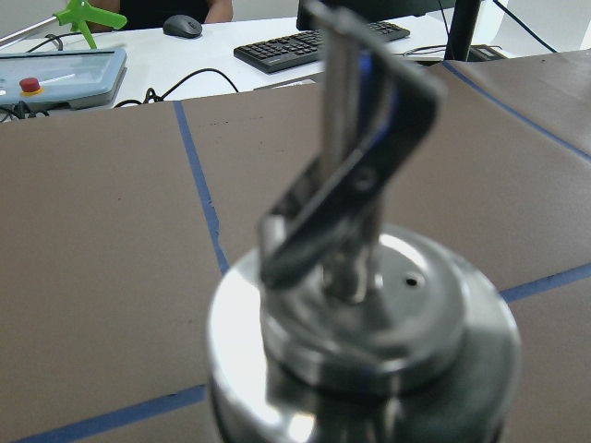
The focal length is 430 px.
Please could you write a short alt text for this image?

Close-up of a blurry, shiny metal object over a brown surface with blue lines, with a computer desk behind.

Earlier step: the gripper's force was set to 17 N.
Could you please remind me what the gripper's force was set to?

The gripper's force was set to 17 N.

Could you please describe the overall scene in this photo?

A shiny metal object with a blurry upright part fills the foreground, above a brown surface marked with blue lines. Behind it is a white desk with a black keyboard, a mouse, cables and part of a dark screen. At the upper left there are a bright green object and a light blue-grey device with a red button, and part of a person is visible at the top.

distance from camera to the point located at <346, 175>?

about 0.126 metres

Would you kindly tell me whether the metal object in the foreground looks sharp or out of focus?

It looks out of focus, especially its upper part.

Pixel <350, 153> and the point located at <346, 175>: distance?

about 0.007 metres

